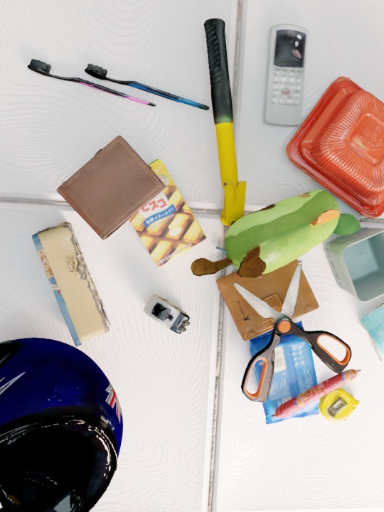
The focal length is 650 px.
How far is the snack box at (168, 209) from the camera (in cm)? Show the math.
Edges: (149, 163), (197, 244)
True size across the line of sight ≈ 14.0 cm
Apparent size = √((197 − 149)² + (244 − 163)²) = 94 px
Distance = focal length × true size ÷ apparent size = 650 × 14.0 ÷ 94 = 96.8 cm
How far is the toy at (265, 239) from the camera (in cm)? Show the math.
Edges: (193, 274), (340, 205)
True size across the line of sight ≈ 22.8 cm
Apparent size = √((340 − 193)² + (274 − 205)²) = 162 px
Distance = focal length × true size ÷ apparent size = 650 × 22.8 ÷ 162 = 91.5 cm
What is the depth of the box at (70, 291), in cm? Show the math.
Edges: (49, 228), (94, 337)
True size across the line of sight ≈ 17.0 cm
Apparent size = √((94 − 49)² + (337 − 228)²) = 118 px
Distance = focal length × true size ÷ apparent size = 650 × 17.0 ÷ 118 = 93.6 cm
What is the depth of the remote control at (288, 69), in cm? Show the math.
Edges: (288, 24), (282, 126)
True size across the line of sight ≈ 15.5 cm
Apparent size = √((288 − 282)² + (126 − 24)²) = 102 px
Distance = focal length × true size ÷ apparent size = 650 × 15.5 ÷ 102 = 98.8 cm
